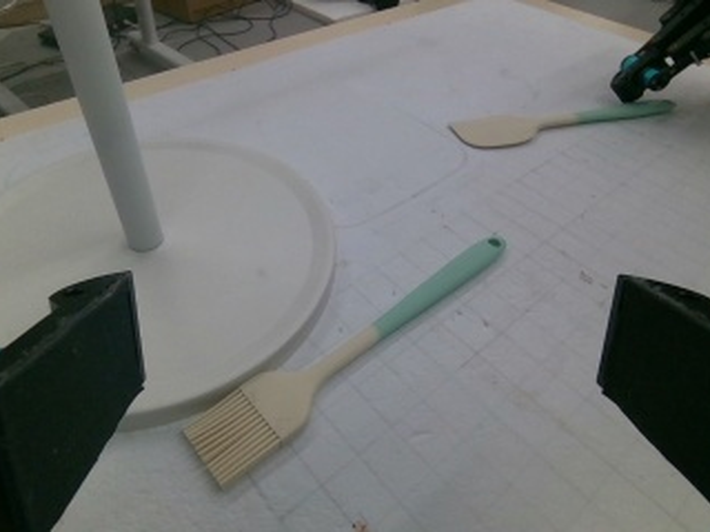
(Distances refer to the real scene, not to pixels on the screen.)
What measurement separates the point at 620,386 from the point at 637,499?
5.42 inches

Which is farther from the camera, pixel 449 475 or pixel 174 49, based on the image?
pixel 174 49

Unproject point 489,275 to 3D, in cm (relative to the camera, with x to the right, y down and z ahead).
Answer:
(7.5, 0.6, 27.5)

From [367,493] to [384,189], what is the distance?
195 millimetres

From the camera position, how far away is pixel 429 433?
8.14 inches

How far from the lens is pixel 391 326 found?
239 millimetres

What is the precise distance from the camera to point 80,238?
253 mm

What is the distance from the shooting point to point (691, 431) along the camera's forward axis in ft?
0.255

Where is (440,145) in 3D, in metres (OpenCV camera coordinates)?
(0.064, -0.091, 0.368)

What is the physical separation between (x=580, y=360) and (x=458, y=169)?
15.9 cm

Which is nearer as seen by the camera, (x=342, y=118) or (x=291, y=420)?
(x=291, y=420)

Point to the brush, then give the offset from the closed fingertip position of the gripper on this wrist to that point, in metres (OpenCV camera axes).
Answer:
(340, 355), offset (-0.009, 0.036, 0.112)

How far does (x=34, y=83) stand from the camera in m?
1.595

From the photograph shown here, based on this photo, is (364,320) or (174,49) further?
(174,49)

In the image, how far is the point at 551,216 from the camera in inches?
12.52

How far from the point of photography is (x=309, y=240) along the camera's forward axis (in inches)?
10.55

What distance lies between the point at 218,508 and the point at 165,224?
0.156 metres

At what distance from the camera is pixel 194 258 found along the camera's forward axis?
0.251 m
